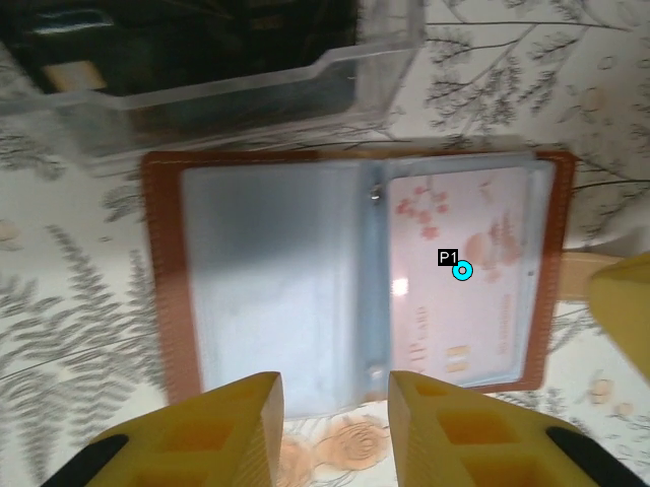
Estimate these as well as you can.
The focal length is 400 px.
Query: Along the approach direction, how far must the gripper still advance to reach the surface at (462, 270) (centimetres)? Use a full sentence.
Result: Looking down the gripper's axis, the fingertips are behind the surface at (462, 270) by 6.0 cm.
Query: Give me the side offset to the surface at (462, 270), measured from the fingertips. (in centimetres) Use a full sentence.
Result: Centering the tool tip on the surface at (462, 270) calls for a sideways translation of 4.8 cm right.
